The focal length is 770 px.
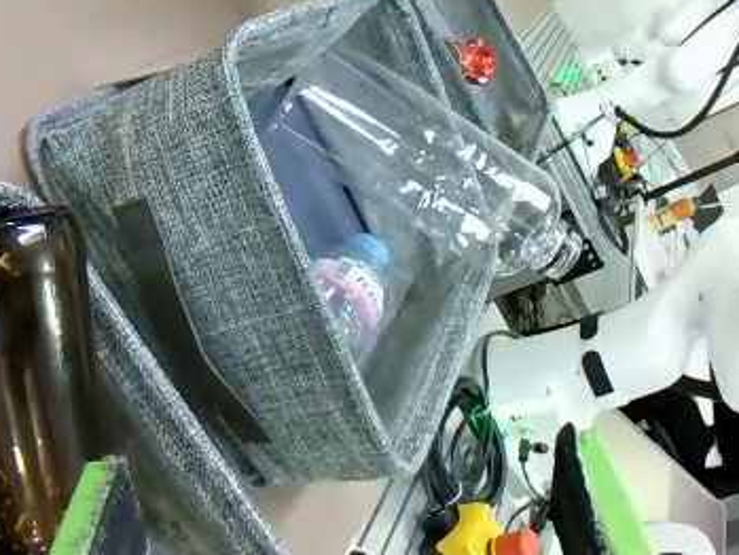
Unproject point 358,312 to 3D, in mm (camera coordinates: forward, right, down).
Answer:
(432, -6, 20)

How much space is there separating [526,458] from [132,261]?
72.0 centimetres

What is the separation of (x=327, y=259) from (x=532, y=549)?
441 millimetres

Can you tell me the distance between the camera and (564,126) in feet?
6.047

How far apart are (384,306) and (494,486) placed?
18.98 inches

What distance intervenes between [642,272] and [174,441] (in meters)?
1.860

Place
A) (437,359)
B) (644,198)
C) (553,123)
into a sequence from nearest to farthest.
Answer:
1. (437,359)
2. (553,123)
3. (644,198)

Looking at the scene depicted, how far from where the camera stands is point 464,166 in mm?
508

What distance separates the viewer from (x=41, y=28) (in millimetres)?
367

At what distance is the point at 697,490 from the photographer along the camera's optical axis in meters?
1.137

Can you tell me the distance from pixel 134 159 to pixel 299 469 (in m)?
0.170

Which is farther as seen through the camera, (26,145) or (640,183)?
(640,183)

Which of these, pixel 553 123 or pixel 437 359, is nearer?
pixel 437 359

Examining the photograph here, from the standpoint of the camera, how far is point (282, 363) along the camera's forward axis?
0.328 metres

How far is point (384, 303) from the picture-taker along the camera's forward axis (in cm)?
45.8

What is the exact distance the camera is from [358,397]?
0.328m

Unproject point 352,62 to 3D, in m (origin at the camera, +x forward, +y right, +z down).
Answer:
(0.502, -0.010, -0.144)

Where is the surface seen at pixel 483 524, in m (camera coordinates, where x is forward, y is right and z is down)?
(0.756, 0.119, 0.252)

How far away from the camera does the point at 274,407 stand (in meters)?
0.342

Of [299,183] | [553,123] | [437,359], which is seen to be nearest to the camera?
[437,359]

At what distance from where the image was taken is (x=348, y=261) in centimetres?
45.4

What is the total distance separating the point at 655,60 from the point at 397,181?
4.866 feet

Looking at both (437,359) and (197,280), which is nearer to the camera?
(197,280)
